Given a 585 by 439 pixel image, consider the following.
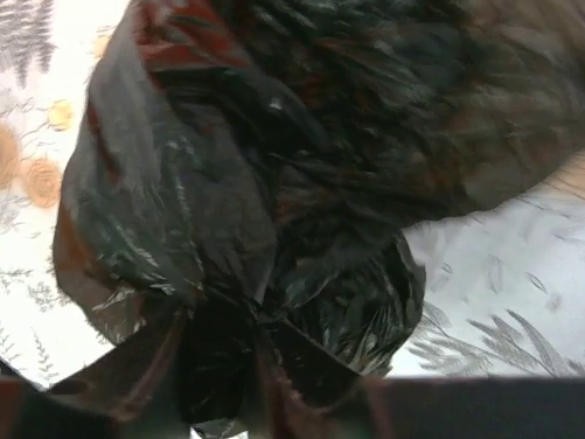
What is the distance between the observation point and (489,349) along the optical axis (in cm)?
19.9

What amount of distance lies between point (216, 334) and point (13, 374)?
0.776 ft

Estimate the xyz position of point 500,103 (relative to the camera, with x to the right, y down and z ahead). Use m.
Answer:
(0.061, -0.035, 0.161)

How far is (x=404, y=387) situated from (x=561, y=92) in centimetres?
15.5

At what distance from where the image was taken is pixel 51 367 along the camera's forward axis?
0.272m

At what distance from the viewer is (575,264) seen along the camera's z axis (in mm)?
188

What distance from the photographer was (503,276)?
196 millimetres

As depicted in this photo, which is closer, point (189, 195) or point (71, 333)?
point (189, 195)

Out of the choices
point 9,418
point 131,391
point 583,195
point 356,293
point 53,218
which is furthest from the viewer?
point 53,218

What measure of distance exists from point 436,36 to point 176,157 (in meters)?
0.088

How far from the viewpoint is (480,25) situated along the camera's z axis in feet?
0.521

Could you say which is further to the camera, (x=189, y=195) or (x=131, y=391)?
(x=189, y=195)

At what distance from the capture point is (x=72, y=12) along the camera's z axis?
0.250 m

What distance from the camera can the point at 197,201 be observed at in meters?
0.120

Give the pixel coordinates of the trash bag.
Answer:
[271, 202]

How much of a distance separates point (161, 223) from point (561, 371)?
0.154 metres

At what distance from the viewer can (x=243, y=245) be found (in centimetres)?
12.1

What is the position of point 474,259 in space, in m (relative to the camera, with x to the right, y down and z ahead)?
(0.067, 0.015, 0.199)
